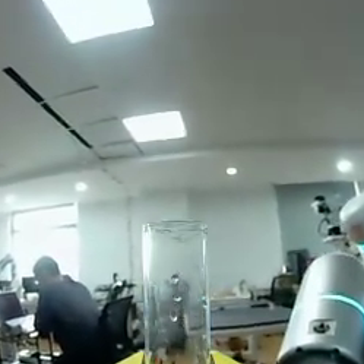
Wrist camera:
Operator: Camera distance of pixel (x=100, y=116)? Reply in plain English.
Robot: Estimated at 3.04 meters.
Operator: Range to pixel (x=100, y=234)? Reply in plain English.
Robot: 5.32 meters.
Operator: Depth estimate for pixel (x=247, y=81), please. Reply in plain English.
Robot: 2.67 meters or so.
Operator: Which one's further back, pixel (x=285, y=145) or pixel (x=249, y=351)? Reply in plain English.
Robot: It would be pixel (x=285, y=145).
